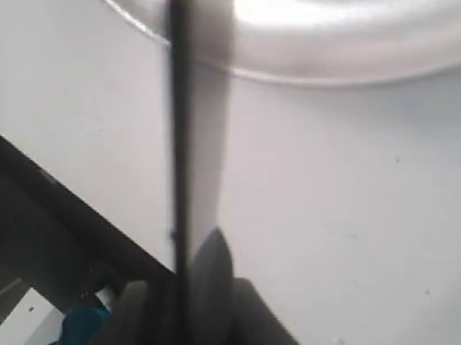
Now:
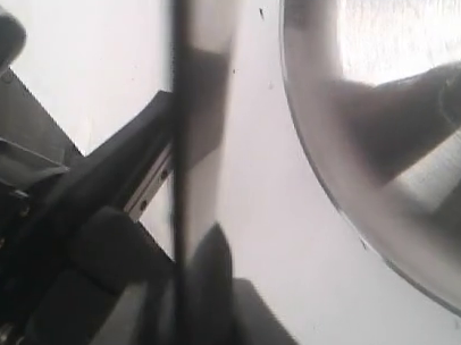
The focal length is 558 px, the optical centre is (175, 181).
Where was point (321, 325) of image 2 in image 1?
[108, 125]
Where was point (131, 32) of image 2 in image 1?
out of view
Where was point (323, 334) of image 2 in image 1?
[111, 134]
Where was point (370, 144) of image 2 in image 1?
out of view
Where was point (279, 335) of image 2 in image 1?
on the gripper
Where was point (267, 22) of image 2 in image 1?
out of view
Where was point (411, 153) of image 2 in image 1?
out of view
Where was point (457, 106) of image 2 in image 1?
out of view
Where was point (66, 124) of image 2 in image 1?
out of view
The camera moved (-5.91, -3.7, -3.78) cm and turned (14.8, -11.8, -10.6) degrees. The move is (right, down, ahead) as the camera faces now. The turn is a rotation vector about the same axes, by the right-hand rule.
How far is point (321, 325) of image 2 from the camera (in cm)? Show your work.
In image 1: (108, 125)
Lens distortion: small
With the camera's turn undone = (108, 125) rotated by (-14.8, 11.8, 10.6) degrees = (221, 269)
Disparity in x = 221 - 321 = -100 px
Pixels from centre = 221 - 175 = 46 px
Depth = (focal length × move right - pixels from centre × move ahead) / disparity = (558 × (-5.91) - 46 × (-3.78)) / (-100) = (-3297.78 - (-173.88)) / (-100) = -3123.9 / (-100) = 31.2 cm
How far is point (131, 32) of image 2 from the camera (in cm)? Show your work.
In image 1: out of view, so can't triangulate
Depth ≈ 42.0 cm
